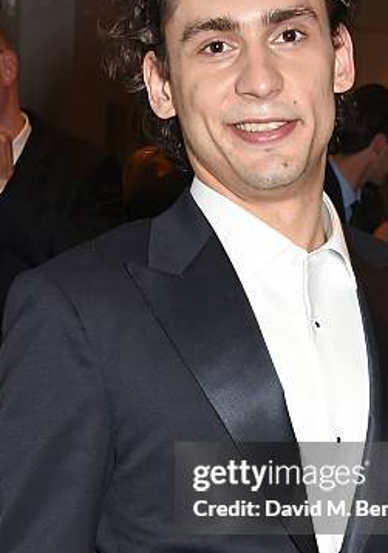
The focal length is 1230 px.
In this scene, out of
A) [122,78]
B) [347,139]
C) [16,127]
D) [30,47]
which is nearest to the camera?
[122,78]

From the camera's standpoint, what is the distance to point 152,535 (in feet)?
4.39

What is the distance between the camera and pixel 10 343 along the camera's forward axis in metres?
1.36

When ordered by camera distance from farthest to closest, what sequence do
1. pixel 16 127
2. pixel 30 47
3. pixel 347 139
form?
1. pixel 30 47
2. pixel 347 139
3. pixel 16 127

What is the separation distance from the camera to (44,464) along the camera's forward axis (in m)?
1.32

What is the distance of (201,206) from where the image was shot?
4.92 ft

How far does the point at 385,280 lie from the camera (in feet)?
5.20

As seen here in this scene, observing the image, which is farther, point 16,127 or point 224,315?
point 16,127

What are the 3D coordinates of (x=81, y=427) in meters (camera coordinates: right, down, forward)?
(-0.12, 0.16, 1.32)

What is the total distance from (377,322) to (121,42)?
1.79 ft

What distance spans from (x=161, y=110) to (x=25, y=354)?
16.5 inches

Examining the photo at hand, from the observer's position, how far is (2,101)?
10.4 feet

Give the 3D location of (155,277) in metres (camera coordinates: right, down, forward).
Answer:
(-0.04, 0.00, 1.40)

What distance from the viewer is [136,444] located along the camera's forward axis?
52.7 inches

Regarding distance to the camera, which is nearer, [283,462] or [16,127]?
[283,462]

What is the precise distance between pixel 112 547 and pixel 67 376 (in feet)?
0.68

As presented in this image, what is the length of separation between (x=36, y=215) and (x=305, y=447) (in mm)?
1596

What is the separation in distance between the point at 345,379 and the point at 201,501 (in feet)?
0.83

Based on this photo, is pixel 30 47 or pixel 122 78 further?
pixel 30 47

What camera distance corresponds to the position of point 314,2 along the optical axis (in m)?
1.53

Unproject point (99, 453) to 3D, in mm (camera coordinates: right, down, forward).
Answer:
(-102, 191, 1327)

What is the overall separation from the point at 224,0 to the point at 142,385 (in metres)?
0.47

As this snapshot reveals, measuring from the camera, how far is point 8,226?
287cm
